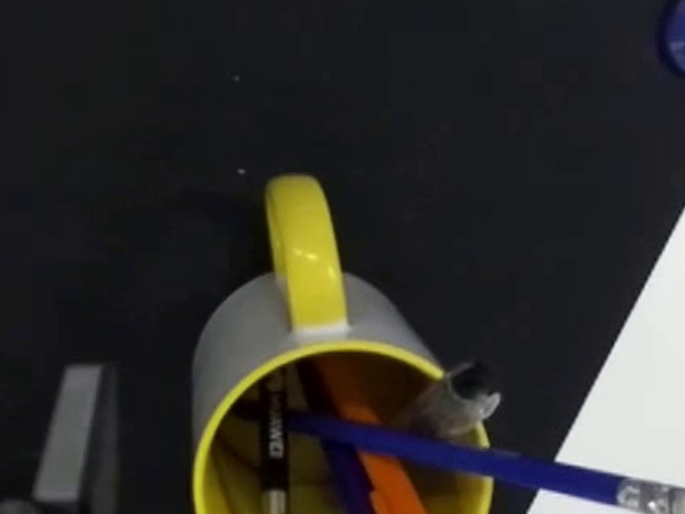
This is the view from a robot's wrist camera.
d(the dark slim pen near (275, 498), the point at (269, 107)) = 13.7 cm.
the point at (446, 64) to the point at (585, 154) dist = 5.7 cm.
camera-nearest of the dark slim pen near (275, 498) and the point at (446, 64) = The dark slim pen near (275, 498).
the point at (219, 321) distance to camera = 39.1 cm.
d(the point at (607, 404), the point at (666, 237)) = 6.4 cm.
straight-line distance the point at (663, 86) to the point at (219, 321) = 16.7 cm.
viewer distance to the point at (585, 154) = 40.5 cm.
